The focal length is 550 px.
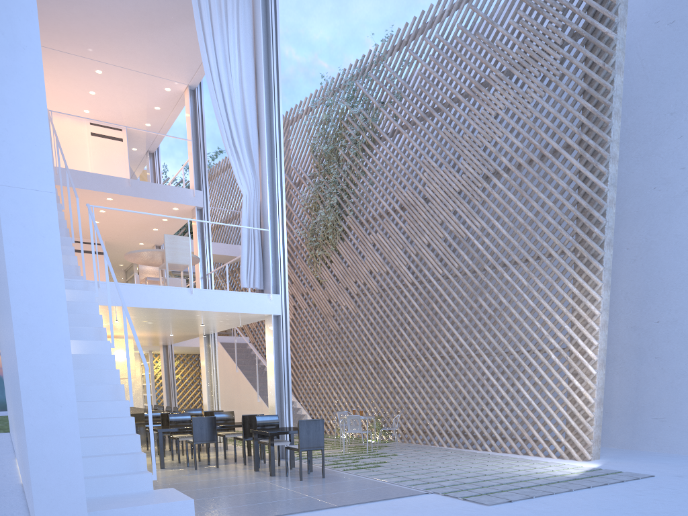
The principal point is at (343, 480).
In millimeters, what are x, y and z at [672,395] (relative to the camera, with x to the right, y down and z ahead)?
(2865, -741, 4825)

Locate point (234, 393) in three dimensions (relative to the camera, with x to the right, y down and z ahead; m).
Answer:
(-1.57, -1.25, 7.95)

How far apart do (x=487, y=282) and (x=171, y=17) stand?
11.5ft

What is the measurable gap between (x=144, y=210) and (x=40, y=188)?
4516 mm

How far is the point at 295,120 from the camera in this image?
7092 millimetres

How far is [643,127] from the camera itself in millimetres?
4793

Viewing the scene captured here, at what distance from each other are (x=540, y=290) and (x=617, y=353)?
113 centimetres

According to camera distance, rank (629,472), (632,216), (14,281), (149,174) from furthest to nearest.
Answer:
1. (149,174)
2. (632,216)
3. (629,472)
4. (14,281)

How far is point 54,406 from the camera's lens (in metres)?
2.20

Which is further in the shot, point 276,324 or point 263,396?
point 263,396

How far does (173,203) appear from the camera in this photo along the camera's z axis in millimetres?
5828

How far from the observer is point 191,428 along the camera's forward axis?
14.7 ft

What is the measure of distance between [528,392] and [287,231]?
4.29 metres

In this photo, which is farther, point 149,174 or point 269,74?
point 149,174

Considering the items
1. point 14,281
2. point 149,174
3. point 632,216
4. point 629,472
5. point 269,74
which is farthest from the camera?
point 149,174

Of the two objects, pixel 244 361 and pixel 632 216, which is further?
pixel 244 361

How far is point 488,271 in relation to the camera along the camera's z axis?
4.98 meters

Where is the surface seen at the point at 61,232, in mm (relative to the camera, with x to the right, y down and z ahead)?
(-2320, -2032, 4539)

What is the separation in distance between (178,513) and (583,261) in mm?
3708

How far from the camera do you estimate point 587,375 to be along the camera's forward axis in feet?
14.7

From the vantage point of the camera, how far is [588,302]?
4.31m

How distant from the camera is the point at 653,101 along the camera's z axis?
4.71m

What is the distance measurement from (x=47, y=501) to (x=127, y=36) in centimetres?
491
